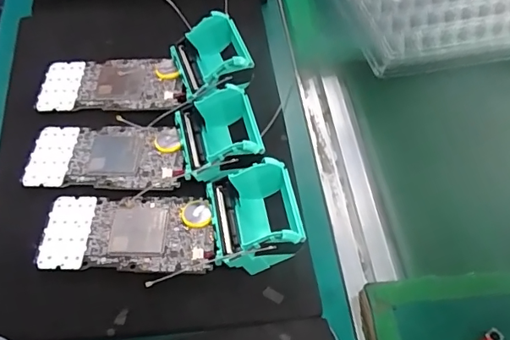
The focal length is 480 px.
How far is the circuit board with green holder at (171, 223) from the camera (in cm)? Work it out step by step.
Opposite edges: (35, 260), (299, 209)
Physical size ≈ 19.5 cm
Apparent size = √((299 − 35)² + (260 − 209)²) = 269 px
Distance from the camera = focal length × physical size ÷ apparent size = 480 × 19.5 ÷ 269 = 34.8 cm
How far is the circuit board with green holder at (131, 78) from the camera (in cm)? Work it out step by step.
Opposite edges: (36, 110), (243, 44)
Physical size ≈ 19.2 cm
Apparent size = √((243 − 36)² + (110 − 44)²) = 217 px
Distance from the camera = focal length × physical size ÷ apparent size = 480 × 19.2 ÷ 217 = 42.5 cm
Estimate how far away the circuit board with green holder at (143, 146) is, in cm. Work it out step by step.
Opposite edges: (22, 179), (256, 125)
Physical size ≈ 19.3 cm
Apparent size = √((256 − 22)² + (179 − 125)²) = 240 px
Distance from the camera = focal length × physical size ÷ apparent size = 480 × 19.3 ÷ 240 = 38.6 cm
